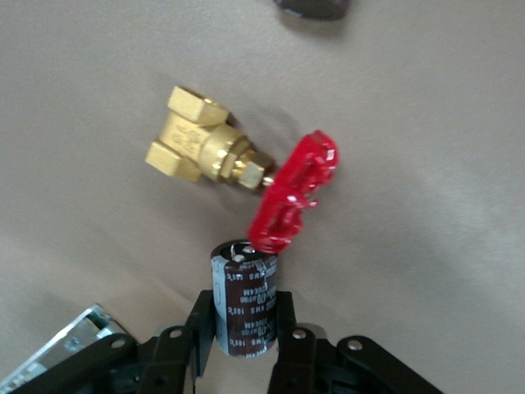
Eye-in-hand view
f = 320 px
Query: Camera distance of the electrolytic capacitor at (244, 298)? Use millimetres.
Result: 137 millimetres
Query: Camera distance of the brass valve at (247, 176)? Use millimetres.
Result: 126 millimetres
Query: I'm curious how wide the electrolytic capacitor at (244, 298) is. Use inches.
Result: 1.1 inches
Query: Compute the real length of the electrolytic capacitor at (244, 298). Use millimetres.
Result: 53 millimetres
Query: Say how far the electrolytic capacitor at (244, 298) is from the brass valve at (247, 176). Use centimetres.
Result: 5.3 centimetres
